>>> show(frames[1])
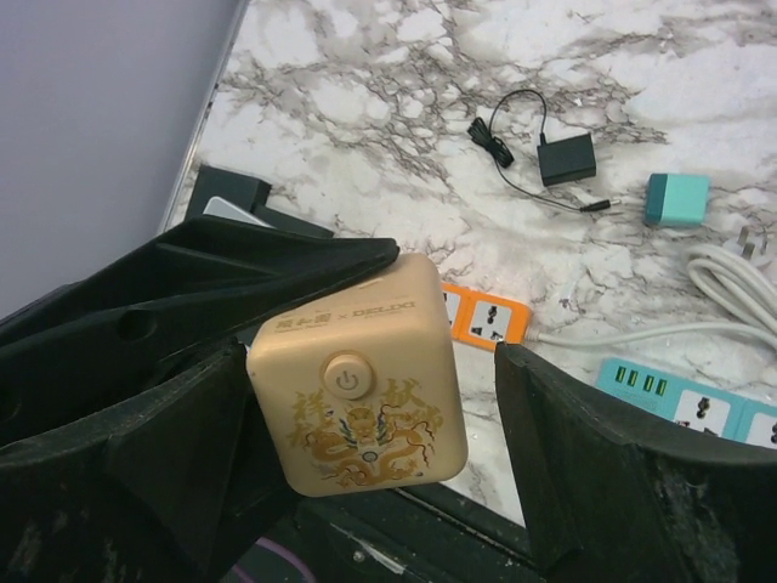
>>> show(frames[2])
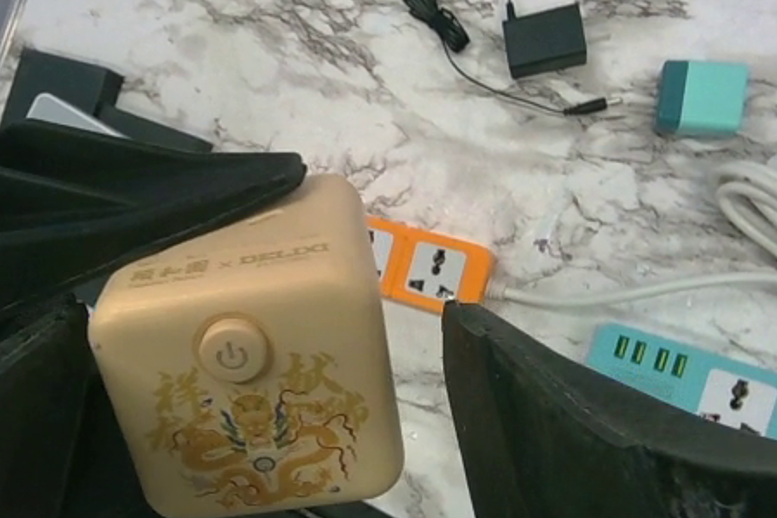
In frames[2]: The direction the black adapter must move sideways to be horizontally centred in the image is left.
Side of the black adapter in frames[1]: right.
